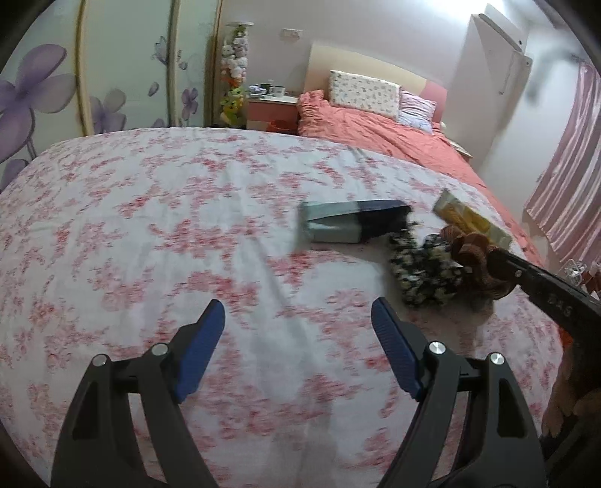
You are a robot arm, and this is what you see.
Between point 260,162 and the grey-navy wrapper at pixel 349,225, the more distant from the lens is point 260,162.
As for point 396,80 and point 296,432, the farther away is point 396,80.
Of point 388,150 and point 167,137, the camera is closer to point 167,137.
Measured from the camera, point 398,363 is 7.9 cm away.
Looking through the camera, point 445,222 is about 27.8 cm away.
